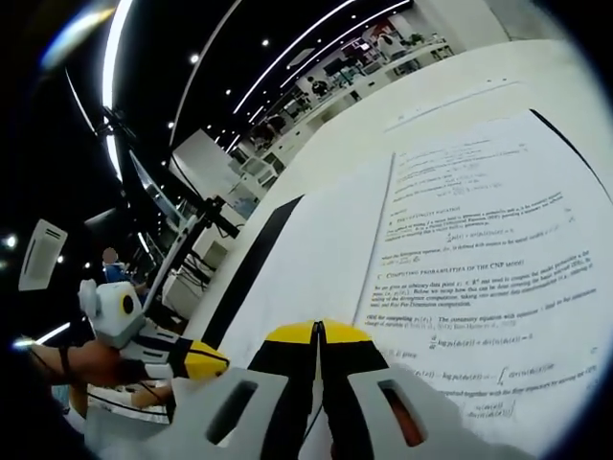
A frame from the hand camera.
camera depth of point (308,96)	4.47 metres
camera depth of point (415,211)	0.14 metres
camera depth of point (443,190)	0.13 metres
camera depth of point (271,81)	4.42 metres
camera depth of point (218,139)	4.74 metres
